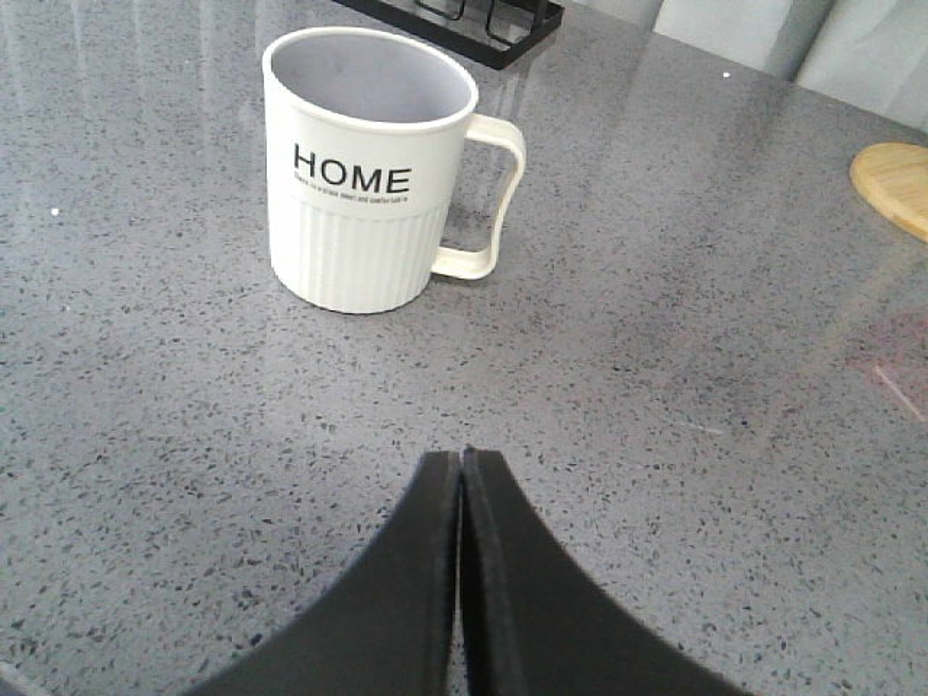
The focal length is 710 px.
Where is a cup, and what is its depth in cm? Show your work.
Location: (369, 109)
Edge pixels: (391, 35), (401, 303)
Apparent size = √((401 - 391)² + (303 - 35)²) = 268 px
Physical size ≈ 11.5 cm
Distance from the camera = focal length · physical size / apparent size = 710 · 11.5 / 268 = 30.5 cm
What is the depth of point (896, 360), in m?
0.373
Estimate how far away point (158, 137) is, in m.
0.385
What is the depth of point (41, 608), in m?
0.208
